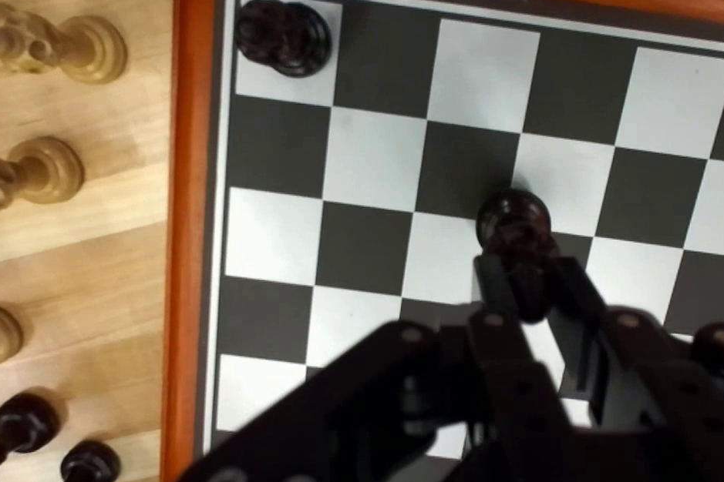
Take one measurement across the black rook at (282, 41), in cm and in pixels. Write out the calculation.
True span ≈ 2.2 cm
Opposite edges: (278, 72), (288, 3)
Apparent span = √((288 - 278)² + (72 - 3)²) = 70 px
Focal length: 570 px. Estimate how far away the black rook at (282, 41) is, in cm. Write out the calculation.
Distance = focal length × true span / apparent span = 570 × 2.2 / 70 = 17.9 cm
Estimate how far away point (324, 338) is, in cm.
26.2
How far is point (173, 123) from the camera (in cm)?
24.3
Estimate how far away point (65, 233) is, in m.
0.27
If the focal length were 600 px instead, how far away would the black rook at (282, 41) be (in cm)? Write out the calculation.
Distance = focal length × true span / apparent span = 600 × 2.2 / 70 = 18.9 cm
